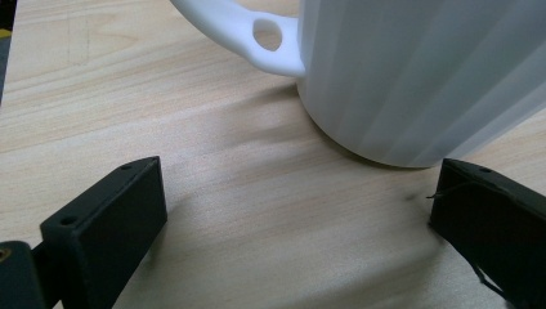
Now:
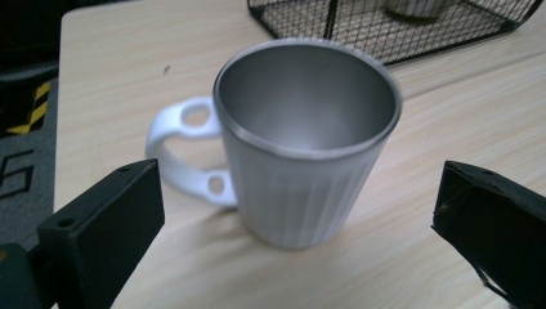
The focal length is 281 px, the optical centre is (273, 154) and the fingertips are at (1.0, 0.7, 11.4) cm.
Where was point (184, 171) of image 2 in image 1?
[214, 0]
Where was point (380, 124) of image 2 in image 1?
out of view
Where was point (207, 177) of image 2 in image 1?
[253, 18]
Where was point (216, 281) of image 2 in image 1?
[252, 203]
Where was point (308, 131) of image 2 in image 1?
out of view
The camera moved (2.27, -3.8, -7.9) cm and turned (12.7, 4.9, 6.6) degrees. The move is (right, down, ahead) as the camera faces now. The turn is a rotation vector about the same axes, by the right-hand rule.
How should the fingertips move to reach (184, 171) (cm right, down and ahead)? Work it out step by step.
Match in image 1: (214, 0)
Lens distortion: small
Corrected for the turn = (214, 0) rotated by (-12.7, -4.9, -6.6) degrees = (182, 79)
Disparity in y = 79 - 171 = -92 px
Pixels from centre = 79 - 154 = -75 px
Depth = (focal length × move down - pixels from centre × move ahead) / disparity = (281 × (-3.8) - (-75) × (-7.9)) / (-92) = (-1067.8 - 592.5) / (-92) = -1660.3 / (-92) = 18.0 cm
Right of the camera = (x - centre x) × depth / focal length = (184 - 273) × 18.0 / 281 = -5.7 cm
Down from the camera = (y - centre y) × depth / focal length = (171 - 154) × 18.0 / 281 = 1.1 cm
Offset = (right, down, depth) - fingertips = (-5.7, 1.1, 18.0) - (1.0, 0.7, 11.4) = (-6.7, 0.4, 6.6) cm
Is that point where the fingertips would close? no
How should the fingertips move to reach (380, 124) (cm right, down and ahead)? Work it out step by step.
Match in image 1: out of view, so can't triangulate
Depth by eye ≈ 14.3 cm
Right of the camera = (x - centre x) × depth / focal length = (380 - 273) × 14.3 / 281 = 5.4 cm
Down from the camera = (y - centre y) × depth / focal length = (124 - 154) × 14.3 / 281 = -1.5 cm
Offset = (right, down, depth) - fingertips = (5.4, -1.5, 14.3) - (1.0, 0.7, 11.4) = (4.4, -2.2, 2.9) cm
Is that point where the fingertips would close? no
